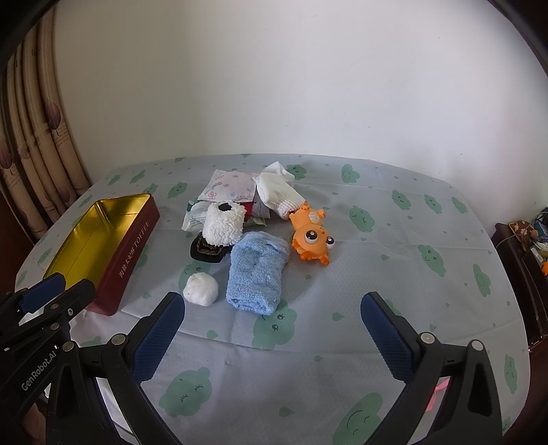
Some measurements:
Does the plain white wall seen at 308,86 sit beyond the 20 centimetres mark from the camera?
Yep.
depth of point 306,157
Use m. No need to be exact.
0.51 metres.
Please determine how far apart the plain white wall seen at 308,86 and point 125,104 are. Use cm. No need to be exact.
57 centimetres.
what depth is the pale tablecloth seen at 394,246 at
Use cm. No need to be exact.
29 centimetres.
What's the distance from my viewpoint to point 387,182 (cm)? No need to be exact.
42 centimetres.
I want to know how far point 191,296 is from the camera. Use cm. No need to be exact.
23 centimetres.
